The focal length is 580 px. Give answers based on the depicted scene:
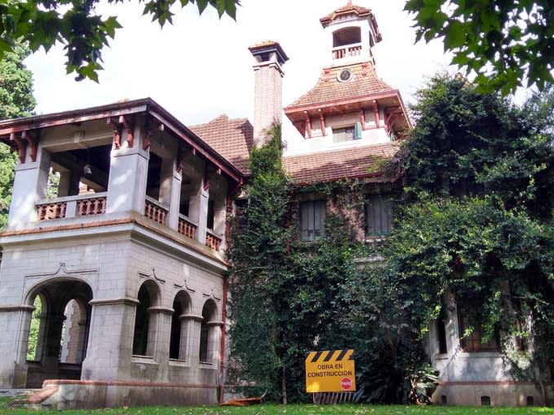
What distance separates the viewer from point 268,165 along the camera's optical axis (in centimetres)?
2081

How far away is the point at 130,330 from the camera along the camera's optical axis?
14527 mm

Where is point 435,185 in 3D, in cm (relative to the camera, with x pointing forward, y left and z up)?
(1815, -499, 70)

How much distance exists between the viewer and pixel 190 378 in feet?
56.9

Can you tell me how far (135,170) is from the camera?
15616 mm

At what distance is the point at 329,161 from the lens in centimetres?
2147

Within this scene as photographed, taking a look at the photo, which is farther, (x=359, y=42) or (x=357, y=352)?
(x=359, y=42)

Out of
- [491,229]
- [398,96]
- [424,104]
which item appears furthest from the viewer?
[398,96]

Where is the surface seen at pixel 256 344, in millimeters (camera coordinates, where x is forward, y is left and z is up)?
(18639, 651, -4427)

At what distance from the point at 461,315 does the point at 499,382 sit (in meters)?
2.05

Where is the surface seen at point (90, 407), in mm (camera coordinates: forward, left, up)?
(13327, 4272, -4580)

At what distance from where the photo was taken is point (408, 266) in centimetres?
1631

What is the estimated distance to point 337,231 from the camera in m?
19.2

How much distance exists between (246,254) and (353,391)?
709cm

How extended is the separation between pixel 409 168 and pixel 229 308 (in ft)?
25.0

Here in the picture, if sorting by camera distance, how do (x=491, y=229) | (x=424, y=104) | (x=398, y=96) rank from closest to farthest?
(x=491, y=229)
(x=424, y=104)
(x=398, y=96)

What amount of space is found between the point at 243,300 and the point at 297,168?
551 cm

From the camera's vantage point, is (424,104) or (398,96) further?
(398,96)

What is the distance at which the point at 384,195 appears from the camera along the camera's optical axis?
19.5m

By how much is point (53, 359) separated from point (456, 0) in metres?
17.0

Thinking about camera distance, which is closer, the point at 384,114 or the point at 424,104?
the point at 424,104

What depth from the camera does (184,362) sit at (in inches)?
680

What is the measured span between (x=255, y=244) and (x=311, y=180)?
9.84 feet
